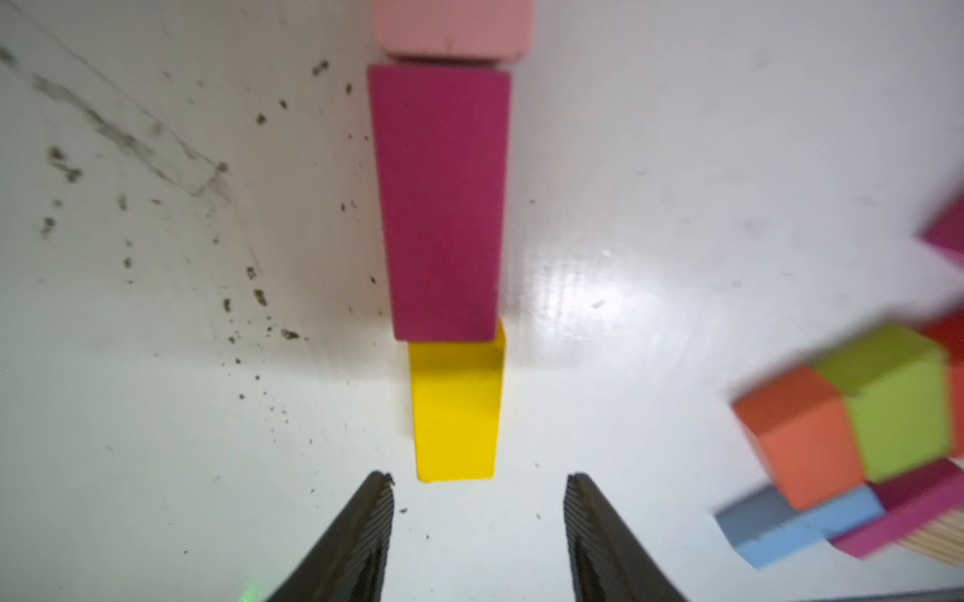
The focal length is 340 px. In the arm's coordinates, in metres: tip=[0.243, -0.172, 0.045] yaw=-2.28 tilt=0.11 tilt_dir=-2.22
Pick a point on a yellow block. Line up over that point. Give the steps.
Yellow block: at (454, 412)
Spot straight below the gripper: (474, 437)
Gap right in the picture ≈ -0.006 m
Gap up in the picture ≈ 0.011 m
Picture right, in the arm's axes = (cos(yaw), sin(yaw)) = (cos(-2.28), sin(-2.28)) = (-0.651, -0.759)
Picture up, in the arm's axes = (-sin(yaw), cos(yaw)) = (0.759, -0.651)
Move = gap right × picture right + gap up × picture up = -0.006 × (-0.651, -0.759) + 0.011 × (0.759, -0.651) = (0.012, -0.003) m
Target = tip + move = (0.243, -0.172) + (0.012, -0.003) = (0.255, -0.175) m
Length of the move = √(0.012² + (-0.003)²) = 0.012 m
Lined up before moving (within 0.02 m)? 0.012 < 0.02, so yes
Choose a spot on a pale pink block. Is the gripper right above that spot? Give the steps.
Pale pink block: at (451, 26)
Spot straight below the gripper: (474, 437)
Gap right in the picture ≈ -0.004 m
Gap up in the picture ≈ 0.102 m
Picture right, in the arm's axes = (cos(yaw), sin(yaw)) = (cos(-2.28), sin(-2.28)) = (-0.651, -0.759)
Picture up, in the arm's axes = (-sin(yaw), cos(yaw)) = (0.759, -0.651)
Move = gap right × picture right + gap up × picture up = -0.004 × (-0.651, -0.759) + 0.102 × (0.759, -0.651) = (0.080, -0.063) m
Target = tip + move = (0.243, -0.172) + (0.080, -0.063) = (0.323, -0.235) m
Length of the move = √(0.080² + (-0.063)²) = 0.102 m
Lined up (within 0.02 m)? 0.102 ≥ 0.02, so no
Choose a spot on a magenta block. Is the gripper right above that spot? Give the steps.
Magenta block: at (441, 204)
Spot straight below the gripper: (474, 437)
Gap right in the picture ≈ -0.007 m
Gap up in the picture ≈ 0.072 m
Picture right, in the arm's axes = (cos(yaw), sin(yaw)) = (cos(-2.28), sin(-2.28)) = (-0.651, -0.759)
Picture up, in the arm's axes = (-sin(yaw), cos(yaw)) = (0.759, -0.651)
Move = gap right × picture right + gap up × picture up = -0.007 × (-0.651, -0.759) + 0.072 × (0.759, -0.651) = (0.059, -0.042) m
Target = tip + move = (0.243, -0.172) + (0.059, -0.042) = (0.302, -0.214) m
Length of the move = √(0.059² + (-0.042)²) = 0.072 m
Lined up (within 0.02 m)? 0.072 ≥ 0.02, so no
